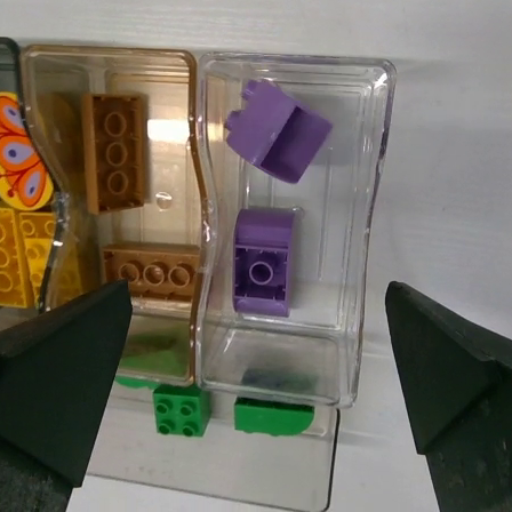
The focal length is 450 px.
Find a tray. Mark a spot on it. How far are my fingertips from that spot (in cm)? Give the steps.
Where the fingertips would meet: at (256, 292), depth ≈ 14.9 cm
Tray: at (328, 272), depth ≈ 26.7 cm
Ahead = object depth − fingertip depth = 26.7 − 14.9 = 11.8 cm
Right of the fingertips ≈ 3.8 cm
Down from the fingertips ≈ 0.3 cm
Total distance = √(ahead² + right² + down²) = √(11.8² + 3.8² + 0.3²) = 12.4 cm
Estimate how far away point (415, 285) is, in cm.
26.3
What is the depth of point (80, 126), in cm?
23.7
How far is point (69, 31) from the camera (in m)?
0.250
